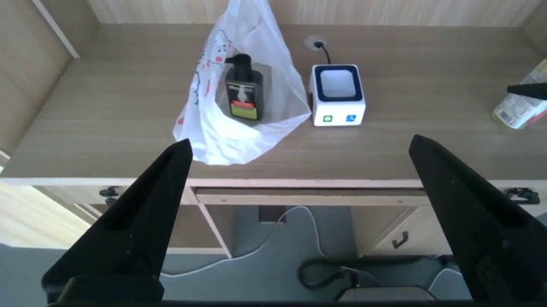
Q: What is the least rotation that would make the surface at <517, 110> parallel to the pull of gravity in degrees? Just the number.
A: 3
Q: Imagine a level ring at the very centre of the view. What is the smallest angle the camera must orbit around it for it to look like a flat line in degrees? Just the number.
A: 55
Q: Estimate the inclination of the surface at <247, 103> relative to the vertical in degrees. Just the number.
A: 1
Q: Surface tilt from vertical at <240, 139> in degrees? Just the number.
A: 8
